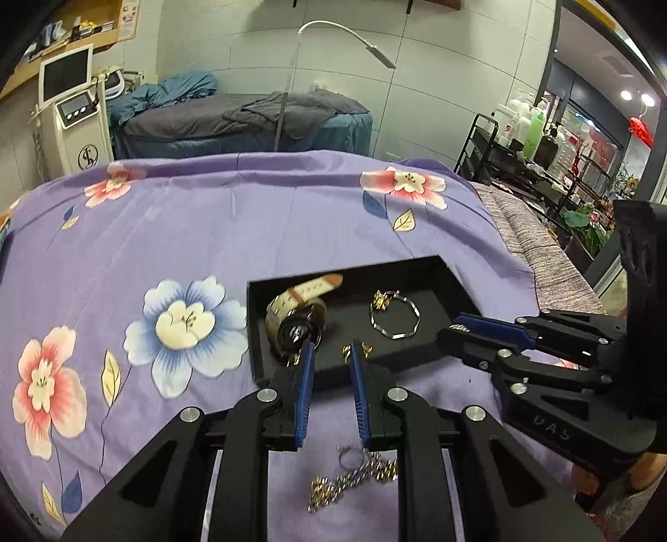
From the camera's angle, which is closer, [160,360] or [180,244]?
[160,360]

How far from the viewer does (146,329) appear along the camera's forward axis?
0.670 feet

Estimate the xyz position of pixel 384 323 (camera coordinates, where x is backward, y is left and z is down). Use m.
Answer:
(-0.239, -0.049, 0.040)

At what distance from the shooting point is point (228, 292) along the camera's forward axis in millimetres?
251

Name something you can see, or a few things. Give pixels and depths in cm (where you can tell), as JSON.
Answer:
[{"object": "cream-strapped watch", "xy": [292, 308], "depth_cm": 17.7}, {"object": "treatment bed", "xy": [250, 121], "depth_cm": 70.8}, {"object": "purple flowered sheet", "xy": [187, 233], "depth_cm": 30.5}, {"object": "box", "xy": [417, 362], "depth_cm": 20.1}, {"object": "gold charm", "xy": [381, 299], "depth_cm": 25.3}, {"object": "white machine", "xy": [75, 125]}]

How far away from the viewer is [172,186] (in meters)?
0.37

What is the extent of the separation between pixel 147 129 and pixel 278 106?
0.84m

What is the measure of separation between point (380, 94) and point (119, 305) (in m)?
1.41

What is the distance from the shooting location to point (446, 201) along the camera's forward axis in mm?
408

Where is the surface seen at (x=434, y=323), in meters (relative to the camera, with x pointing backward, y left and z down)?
(-0.242, -0.102, 0.042)

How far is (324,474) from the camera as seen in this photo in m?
0.14

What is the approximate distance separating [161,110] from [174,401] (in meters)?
1.61

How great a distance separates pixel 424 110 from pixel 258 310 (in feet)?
4.32

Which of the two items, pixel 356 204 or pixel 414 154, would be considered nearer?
pixel 356 204

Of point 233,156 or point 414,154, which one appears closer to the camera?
point 233,156

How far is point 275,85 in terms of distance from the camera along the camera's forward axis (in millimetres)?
1219

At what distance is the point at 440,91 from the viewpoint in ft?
3.03

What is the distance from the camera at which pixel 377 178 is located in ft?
1.33
